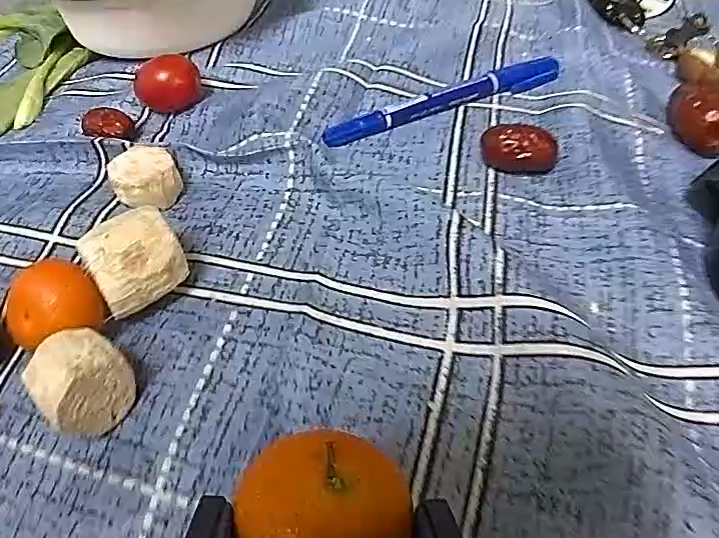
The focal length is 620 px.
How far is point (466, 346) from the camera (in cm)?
18.1
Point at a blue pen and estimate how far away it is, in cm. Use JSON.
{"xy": [536, 72], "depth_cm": 27.3}
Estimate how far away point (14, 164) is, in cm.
26.0
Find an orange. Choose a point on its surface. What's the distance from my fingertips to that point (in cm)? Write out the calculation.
Where the fingertips would meet: at (323, 523), depth: about 12.9 cm
Orange: at (318, 505), depth: about 10.5 cm
Forward = object depth - fingertip depth = 10.5 - 12.9 = -2.4 cm
Right of the fingertips: about -0.1 cm
Down from the fingertips: about -1.0 cm
Total distance = sqrt(forward^2 + right^2 + down^2) = sqrt((-2.4)^2 + (-0.1)^2 + (-1.0)^2) = 2.6 cm
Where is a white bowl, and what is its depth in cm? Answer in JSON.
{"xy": [113, 18], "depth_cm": 27.4}
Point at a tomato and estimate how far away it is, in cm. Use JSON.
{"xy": [168, 81], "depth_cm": 26.0}
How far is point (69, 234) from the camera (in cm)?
22.9
